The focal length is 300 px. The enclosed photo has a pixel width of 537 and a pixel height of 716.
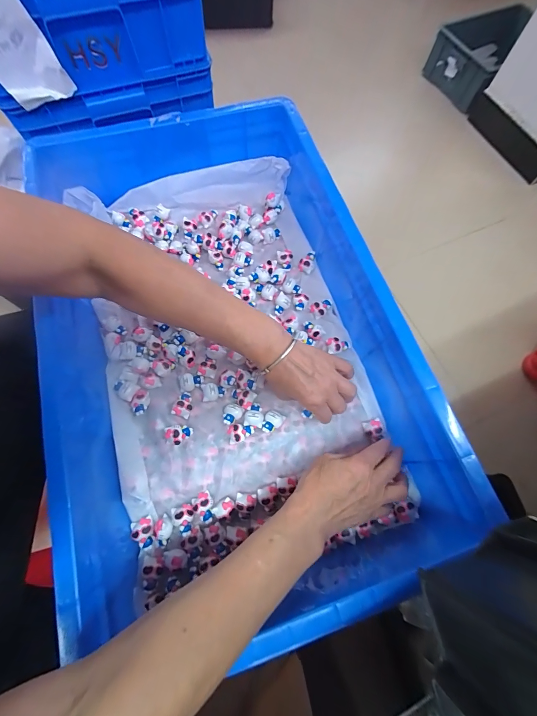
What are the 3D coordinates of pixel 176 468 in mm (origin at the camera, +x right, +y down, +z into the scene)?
(-122, 145, 396)

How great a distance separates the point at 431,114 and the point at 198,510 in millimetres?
1981

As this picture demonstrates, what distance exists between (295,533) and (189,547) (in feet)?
0.541

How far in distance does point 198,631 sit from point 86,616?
12.0 centimetres

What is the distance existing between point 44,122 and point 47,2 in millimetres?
170

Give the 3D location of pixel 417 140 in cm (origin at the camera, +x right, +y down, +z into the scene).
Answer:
(75.7, -110.6, 152.5)

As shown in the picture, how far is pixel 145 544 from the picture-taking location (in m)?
0.360

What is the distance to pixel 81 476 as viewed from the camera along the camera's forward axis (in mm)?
312

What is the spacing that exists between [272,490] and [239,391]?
0.446 feet

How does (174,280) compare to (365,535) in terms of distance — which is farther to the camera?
(365,535)

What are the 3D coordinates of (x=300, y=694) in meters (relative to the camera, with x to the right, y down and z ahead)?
(0.075, 0.778, 0.696)

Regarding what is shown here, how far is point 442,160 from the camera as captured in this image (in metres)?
1.447

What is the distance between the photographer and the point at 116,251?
270 millimetres

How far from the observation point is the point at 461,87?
4.406 feet

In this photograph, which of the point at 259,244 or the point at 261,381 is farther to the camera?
the point at 259,244

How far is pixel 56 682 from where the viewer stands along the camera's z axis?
0.186 metres

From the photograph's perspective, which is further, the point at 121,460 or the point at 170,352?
the point at 170,352

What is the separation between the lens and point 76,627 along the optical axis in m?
0.244

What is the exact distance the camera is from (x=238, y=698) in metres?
0.698

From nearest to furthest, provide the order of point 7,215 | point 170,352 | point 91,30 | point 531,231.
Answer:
point 7,215, point 170,352, point 91,30, point 531,231

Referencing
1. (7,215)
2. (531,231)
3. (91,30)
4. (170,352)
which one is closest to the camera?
(7,215)

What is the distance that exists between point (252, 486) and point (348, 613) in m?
0.173

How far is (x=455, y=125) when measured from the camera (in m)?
1.411
